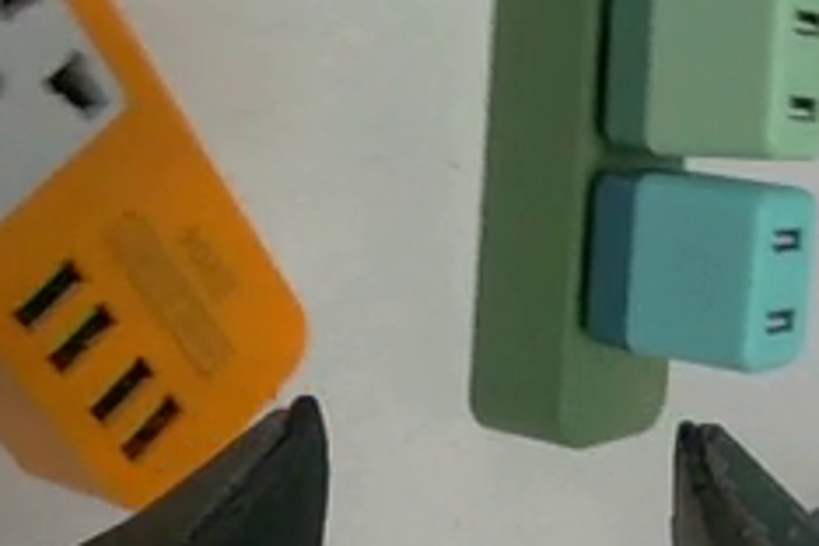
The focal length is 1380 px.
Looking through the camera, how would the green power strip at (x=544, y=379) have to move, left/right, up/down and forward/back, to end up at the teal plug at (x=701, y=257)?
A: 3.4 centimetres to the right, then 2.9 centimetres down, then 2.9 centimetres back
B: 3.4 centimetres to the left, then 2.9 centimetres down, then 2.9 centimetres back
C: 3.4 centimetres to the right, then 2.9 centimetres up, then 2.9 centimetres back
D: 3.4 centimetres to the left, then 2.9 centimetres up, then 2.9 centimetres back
C
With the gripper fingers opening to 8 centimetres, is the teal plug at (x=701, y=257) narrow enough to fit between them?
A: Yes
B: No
A
